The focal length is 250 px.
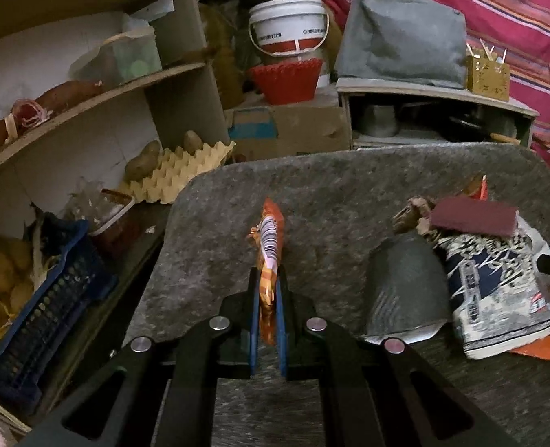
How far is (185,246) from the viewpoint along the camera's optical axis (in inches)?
11.49

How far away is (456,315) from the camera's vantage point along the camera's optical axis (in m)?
0.131

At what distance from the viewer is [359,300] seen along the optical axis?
202 mm

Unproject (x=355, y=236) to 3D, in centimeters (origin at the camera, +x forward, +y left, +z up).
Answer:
(26.0, -8.7, -1.4)

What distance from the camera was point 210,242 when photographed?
0.945 ft

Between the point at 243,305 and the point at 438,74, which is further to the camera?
the point at 438,74

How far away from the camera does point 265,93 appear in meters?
0.706

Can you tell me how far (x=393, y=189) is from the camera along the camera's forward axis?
12.12 inches

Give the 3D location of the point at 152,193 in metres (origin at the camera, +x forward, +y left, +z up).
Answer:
(0.572, 0.306, 0.073)

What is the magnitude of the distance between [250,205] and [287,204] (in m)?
0.048

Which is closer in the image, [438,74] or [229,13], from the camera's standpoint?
[438,74]

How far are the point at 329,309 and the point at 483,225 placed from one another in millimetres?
152

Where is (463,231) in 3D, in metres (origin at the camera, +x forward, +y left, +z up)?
(0.169, -0.159, -0.008)

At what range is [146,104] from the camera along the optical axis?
69.5 cm

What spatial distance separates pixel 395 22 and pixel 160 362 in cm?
93.8

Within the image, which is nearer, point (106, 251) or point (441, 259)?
point (441, 259)

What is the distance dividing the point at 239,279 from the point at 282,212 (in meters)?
0.105

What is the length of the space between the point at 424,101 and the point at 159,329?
989 millimetres

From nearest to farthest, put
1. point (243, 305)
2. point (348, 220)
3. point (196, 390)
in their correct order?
1. point (196, 390)
2. point (243, 305)
3. point (348, 220)

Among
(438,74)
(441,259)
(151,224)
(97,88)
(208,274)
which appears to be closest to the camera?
(441,259)

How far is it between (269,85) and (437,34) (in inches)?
23.71

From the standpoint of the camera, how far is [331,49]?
0.799 metres

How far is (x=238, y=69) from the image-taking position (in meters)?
0.884
